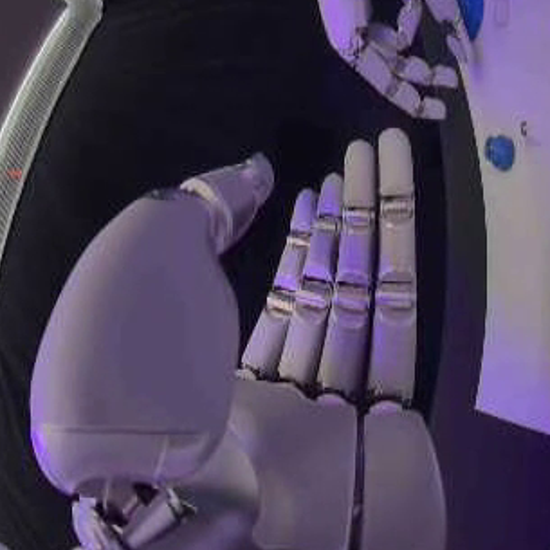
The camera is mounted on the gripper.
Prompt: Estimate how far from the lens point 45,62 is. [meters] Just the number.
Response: 0.697

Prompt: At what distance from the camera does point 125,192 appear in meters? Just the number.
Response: 0.661

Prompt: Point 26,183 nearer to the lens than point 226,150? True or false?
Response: false

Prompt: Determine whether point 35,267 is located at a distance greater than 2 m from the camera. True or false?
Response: false

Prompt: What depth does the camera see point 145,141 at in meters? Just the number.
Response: 0.681

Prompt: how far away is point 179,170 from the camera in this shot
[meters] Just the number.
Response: 0.643

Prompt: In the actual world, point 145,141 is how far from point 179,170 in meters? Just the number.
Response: 0.190

